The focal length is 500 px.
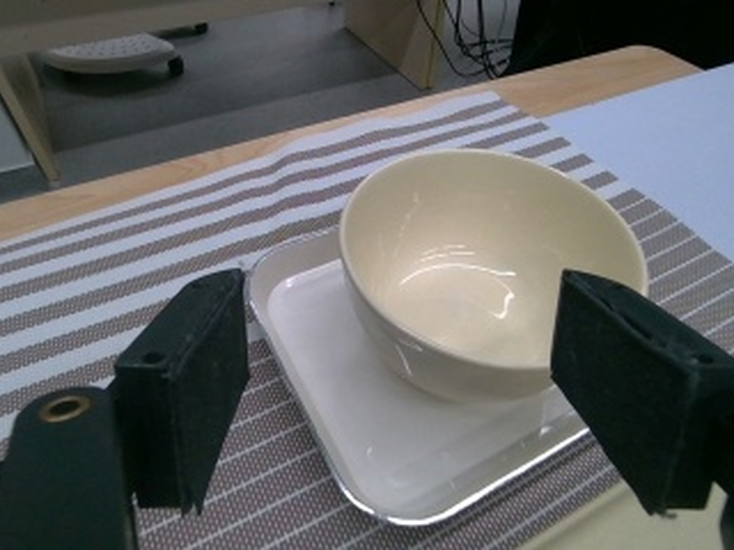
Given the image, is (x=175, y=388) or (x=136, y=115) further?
(x=136, y=115)

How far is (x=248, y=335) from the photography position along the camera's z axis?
24.4 centimetres

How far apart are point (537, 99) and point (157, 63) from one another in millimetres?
1452

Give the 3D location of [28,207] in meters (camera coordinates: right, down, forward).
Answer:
(-0.230, -0.046, 0.328)

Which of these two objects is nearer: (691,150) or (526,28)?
(691,150)

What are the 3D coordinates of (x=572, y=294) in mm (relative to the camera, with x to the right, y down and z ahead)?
(38, 4, 95)

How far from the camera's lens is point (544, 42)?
54.18 inches

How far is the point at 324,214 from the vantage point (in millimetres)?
305

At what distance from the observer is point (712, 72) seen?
467 mm

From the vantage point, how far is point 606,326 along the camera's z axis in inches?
3.34

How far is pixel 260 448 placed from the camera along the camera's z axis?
206mm

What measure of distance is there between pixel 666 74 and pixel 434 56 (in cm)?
120.8

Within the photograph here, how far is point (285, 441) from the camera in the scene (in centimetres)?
20.8

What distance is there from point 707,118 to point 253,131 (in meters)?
1.221

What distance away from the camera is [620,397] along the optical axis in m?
0.081

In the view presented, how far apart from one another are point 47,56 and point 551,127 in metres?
1.642

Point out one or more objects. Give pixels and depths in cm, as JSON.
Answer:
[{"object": "bowl", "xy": [487, 264], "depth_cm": 26.2}, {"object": "plate", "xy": [391, 457], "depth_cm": 20.6}]

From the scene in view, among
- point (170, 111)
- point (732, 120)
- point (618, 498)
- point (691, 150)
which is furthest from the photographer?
point (170, 111)
